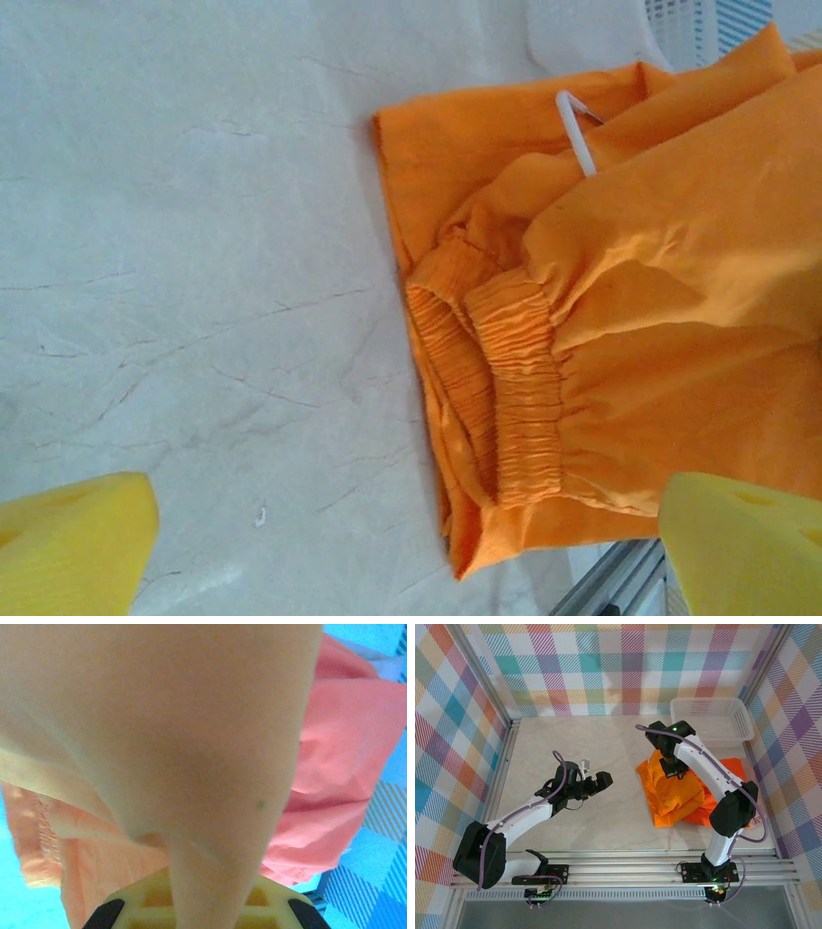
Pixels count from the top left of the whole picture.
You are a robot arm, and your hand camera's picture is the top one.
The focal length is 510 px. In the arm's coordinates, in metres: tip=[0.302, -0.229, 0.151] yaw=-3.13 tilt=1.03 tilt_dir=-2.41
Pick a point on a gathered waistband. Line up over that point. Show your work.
Gathered waistband: pixel (513, 385)
Where the gripper would land: (112, 449)
Offset right in the image ≈ 0.175 m
Offset up in the image ≈ 0.020 m
Image right, in the arm's axes = (cos(yaw), sin(yaw)) = (cos(-3.13), sin(-3.13)) = (-1.000, -0.012)
Image up, in the arm's axes = (-sin(yaw), cos(yaw)) = (0.012, -1.000)
Move = offset right * image right + offset up * image up = 0.175 * (-1.000, -0.012) + 0.020 * (0.012, -1.000) = (-0.175, -0.022) m
New position = tip + move = (0.302, -0.229) + (-0.175, -0.022) = (0.127, -0.251) m
Length of the move = sqrt((-0.175)^2 + (-0.022)^2) = 0.176 m
Lined up before moving (within 0.02 m)? 0.176 >= 0.02, so no
